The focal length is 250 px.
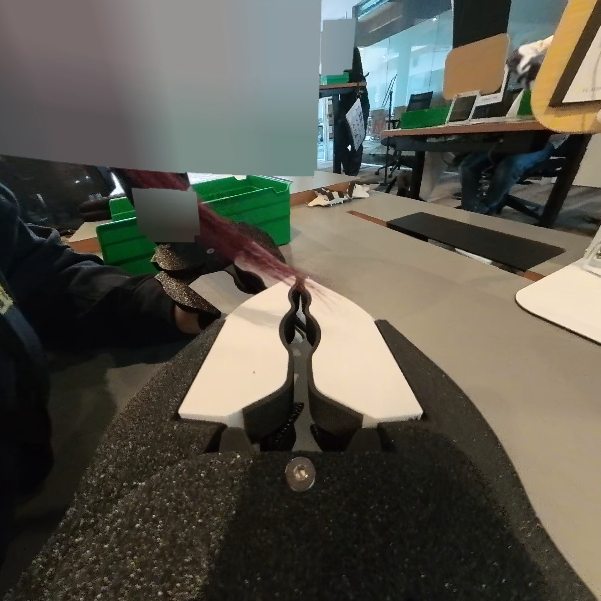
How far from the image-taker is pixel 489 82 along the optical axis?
4.598 feet

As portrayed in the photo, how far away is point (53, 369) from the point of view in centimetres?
26.0

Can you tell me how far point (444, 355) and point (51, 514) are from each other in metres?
0.302

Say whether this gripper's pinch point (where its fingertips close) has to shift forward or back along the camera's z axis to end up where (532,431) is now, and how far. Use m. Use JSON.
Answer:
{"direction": "forward", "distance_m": 0.023}

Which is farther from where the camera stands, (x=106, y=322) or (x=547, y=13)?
(x=547, y=13)

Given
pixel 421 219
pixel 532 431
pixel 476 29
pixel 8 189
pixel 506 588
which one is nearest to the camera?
pixel 506 588

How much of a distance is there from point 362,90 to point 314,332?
377.7cm

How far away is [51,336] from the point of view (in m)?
0.270

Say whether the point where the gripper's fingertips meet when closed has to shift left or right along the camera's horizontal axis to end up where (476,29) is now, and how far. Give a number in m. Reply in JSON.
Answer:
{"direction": "right", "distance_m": 0.940}

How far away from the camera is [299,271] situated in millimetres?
379

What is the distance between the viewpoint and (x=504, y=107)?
149.2cm

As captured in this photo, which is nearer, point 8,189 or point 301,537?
point 301,537

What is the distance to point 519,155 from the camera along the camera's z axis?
155.3 centimetres

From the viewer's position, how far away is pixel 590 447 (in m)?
0.155

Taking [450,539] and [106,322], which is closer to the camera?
[450,539]

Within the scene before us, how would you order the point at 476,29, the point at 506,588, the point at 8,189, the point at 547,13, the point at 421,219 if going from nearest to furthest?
the point at 506,588 → the point at 8,189 → the point at 421,219 → the point at 476,29 → the point at 547,13

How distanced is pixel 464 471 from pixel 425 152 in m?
2.828

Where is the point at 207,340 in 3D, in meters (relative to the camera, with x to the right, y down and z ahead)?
(-0.032, 0.014, 0.086)

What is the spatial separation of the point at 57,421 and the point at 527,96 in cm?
203.8

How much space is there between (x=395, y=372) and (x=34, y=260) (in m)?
0.354

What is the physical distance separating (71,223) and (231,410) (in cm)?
171.4

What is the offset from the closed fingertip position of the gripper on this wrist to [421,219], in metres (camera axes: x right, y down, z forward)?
(0.243, -0.153, 0.362)

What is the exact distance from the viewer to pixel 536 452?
6.13 inches

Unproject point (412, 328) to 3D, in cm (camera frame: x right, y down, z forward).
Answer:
(11.3, 2.9, 25.5)

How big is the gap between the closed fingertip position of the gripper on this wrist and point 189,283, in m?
0.095

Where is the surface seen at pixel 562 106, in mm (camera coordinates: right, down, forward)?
(250, -185, 241)

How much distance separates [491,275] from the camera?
1.046 feet
